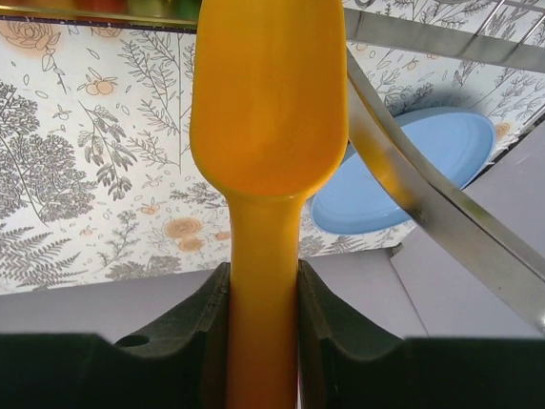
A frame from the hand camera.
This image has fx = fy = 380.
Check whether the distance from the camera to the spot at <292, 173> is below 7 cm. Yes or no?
no
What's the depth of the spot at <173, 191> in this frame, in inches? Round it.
The spot at <173, 191> sits about 14 in away.
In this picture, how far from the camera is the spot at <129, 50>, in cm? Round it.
I'd say 22 cm.
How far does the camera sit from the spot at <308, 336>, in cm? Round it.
The depth is 9 cm.
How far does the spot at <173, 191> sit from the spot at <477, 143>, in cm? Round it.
Roughly 31 cm in a straight line.
